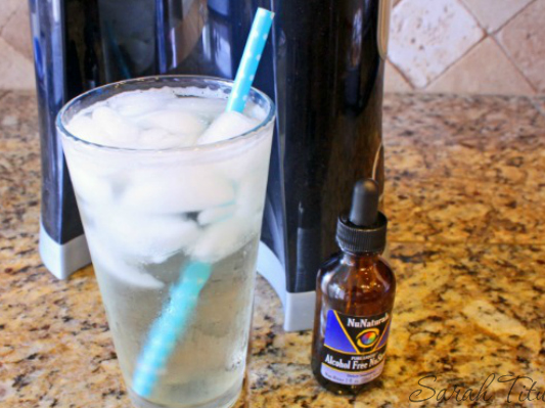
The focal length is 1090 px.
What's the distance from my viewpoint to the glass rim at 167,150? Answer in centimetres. 37.6
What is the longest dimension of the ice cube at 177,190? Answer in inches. 1.5
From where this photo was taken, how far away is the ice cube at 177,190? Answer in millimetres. 385
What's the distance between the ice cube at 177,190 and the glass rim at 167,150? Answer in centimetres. 1.7
